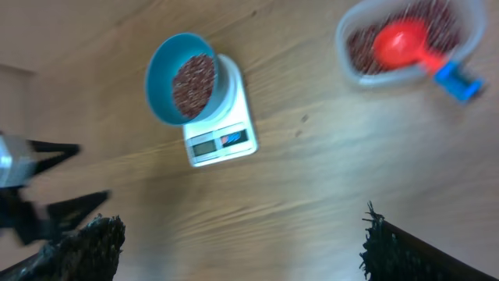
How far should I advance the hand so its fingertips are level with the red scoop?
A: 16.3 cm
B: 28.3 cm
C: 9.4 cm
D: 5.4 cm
B
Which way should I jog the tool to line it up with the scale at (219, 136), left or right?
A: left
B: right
A
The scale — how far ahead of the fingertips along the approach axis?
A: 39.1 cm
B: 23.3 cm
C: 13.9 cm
A
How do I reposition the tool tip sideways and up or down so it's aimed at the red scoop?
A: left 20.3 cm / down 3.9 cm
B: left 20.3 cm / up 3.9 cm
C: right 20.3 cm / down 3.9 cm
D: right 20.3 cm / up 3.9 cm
D
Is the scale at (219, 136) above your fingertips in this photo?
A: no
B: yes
B
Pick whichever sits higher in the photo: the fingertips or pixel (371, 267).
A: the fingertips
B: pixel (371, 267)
A
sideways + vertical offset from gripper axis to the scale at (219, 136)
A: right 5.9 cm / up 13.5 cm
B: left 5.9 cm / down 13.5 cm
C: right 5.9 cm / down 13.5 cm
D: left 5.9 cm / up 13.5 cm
B
